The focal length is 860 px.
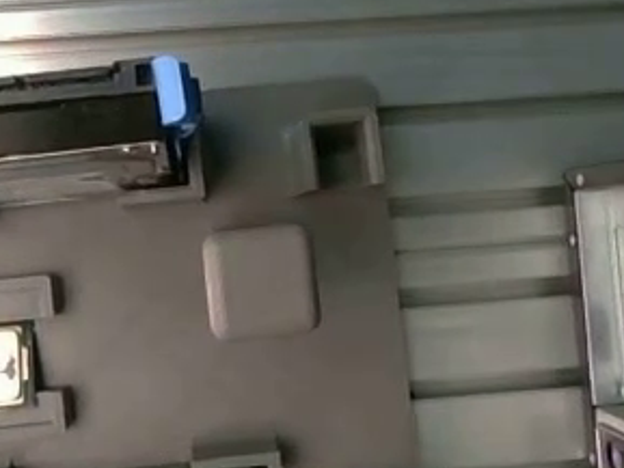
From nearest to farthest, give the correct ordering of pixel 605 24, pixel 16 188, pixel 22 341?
pixel 16 188 < pixel 22 341 < pixel 605 24

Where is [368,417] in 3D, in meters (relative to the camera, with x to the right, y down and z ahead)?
(0.022, 0.077, 0.369)

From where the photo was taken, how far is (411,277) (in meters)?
0.377

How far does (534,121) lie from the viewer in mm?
385

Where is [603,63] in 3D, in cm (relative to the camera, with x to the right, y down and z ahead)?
(12.7, -7.5, 38.9)

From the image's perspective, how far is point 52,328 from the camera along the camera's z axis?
348 mm

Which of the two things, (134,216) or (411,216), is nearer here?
(134,216)

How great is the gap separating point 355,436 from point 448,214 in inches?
4.03

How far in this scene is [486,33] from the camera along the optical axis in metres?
0.382

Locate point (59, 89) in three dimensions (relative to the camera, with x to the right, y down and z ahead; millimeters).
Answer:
(-63, -36, 207)

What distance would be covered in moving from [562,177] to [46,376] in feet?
0.776

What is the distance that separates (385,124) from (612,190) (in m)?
0.096

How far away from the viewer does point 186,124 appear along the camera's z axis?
0.692 feet

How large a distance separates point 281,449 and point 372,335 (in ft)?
0.200

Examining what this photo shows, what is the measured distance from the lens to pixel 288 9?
36.9cm

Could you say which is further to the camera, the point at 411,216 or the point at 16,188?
the point at 411,216

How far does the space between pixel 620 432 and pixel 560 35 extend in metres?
0.168

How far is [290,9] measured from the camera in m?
0.369

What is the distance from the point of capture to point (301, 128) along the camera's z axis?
325 millimetres

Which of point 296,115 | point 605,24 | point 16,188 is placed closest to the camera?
point 16,188

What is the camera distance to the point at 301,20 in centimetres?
37.0

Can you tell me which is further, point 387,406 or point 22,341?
point 387,406

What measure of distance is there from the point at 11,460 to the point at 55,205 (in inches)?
4.21
